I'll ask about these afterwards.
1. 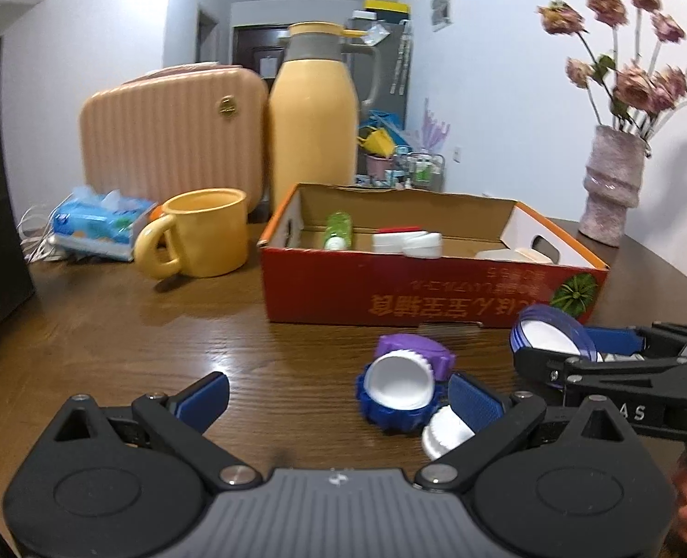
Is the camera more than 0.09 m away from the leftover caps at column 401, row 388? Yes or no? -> yes
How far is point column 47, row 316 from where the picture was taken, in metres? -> 0.267 m
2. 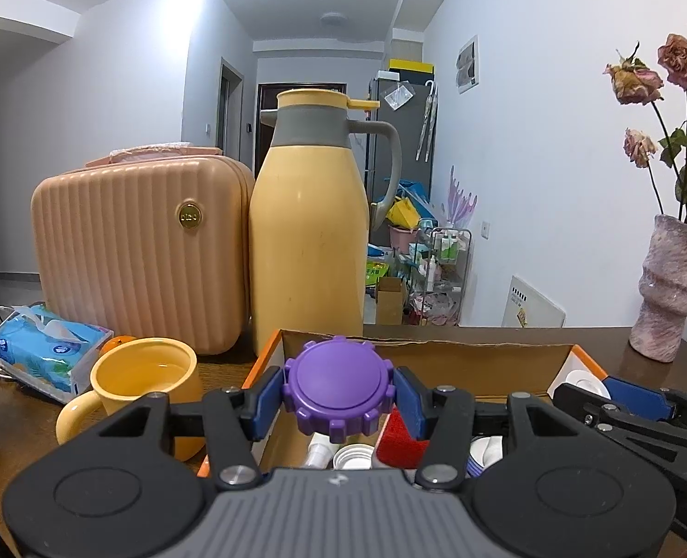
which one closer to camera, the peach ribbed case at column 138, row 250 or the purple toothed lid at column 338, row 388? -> the purple toothed lid
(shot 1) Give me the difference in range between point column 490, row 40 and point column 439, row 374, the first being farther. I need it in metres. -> 1.058 m
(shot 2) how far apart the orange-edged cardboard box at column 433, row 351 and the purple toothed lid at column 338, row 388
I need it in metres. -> 0.221 m
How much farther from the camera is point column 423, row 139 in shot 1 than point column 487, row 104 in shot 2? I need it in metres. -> 0.779 m
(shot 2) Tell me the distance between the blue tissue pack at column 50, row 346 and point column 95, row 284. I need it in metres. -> 0.103 m
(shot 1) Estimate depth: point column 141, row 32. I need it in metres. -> 1.796 m
